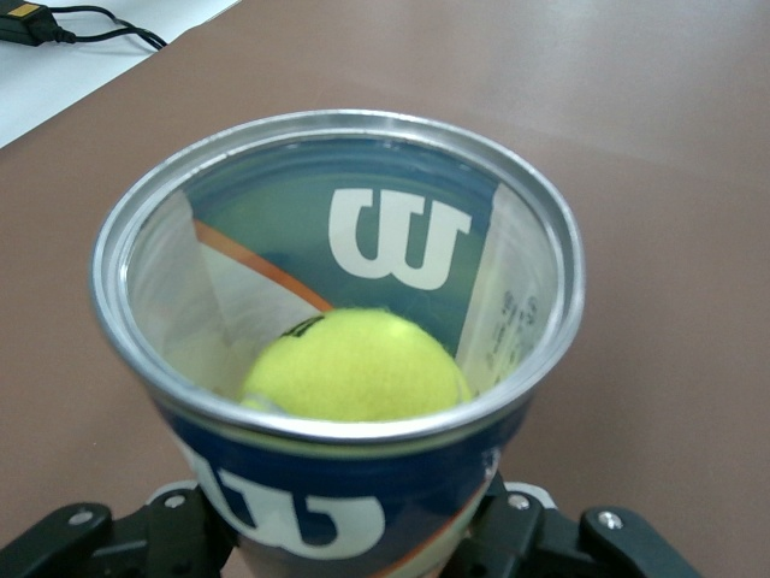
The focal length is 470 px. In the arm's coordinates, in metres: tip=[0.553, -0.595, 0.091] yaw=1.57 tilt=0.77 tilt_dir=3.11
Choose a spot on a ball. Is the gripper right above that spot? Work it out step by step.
Ball: pixel (349, 364)
Going straight down, the gripper lands at: (359, 470)
Error right in the image ≈ -0.001 m
Error up in the image ≈ 0.018 m
Image right, in the arm's axes = (cos(yaw), sin(yaw)) = (cos(1.57), sin(1.57)) = (0.001, 1.000)
Image up, in the arm's axes = (-sin(yaw), cos(yaw)) = (-1.000, 0.001)
Move = error right × image right + error up × image up = -0.001 × (0.001, 1.000) + 0.018 × (-1.000, 0.001) = (-0.018, -0.001) m
New position = tip + move = (0.553, -0.595) + (-0.018, -0.001) = (0.535, -0.596) m
Distance to move = √((-0.018)² + (-0.001)²) = 0.018 m
Lined up (within 0.02 m)? 0.018 < 0.02, so yes
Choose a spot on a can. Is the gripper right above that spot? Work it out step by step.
Can: pixel (290, 217)
Going straight down, the gripper lands at: (359, 470)
Error right in the image ≈ -0.017 m
Error up in the image ≈ 0.045 m
Image right, in the arm's axes = (cos(yaw), sin(yaw)) = (cos(1.57), sin(1.57)) = (0.001, 1.000)
Image up, in the arm's axes = (-sin(yaw), cos(yaw)) = (-1.000, 0.001)
Move = error right × image right + error up × image up = -0.017 × (0.001, 1.000) + 0.045 × (-1.000, 0.001) = (-0.045, -0.017) m
New position = tip + move = (0.553, -0.595) + (-0.045, -0.017) = (0.508, -0.612) m
Distance to move = √((-0.045)² + (-0.017)²) = 0.048 m
Lined up (within 0.02 m)? 0.048 ≥ 0.02, so no
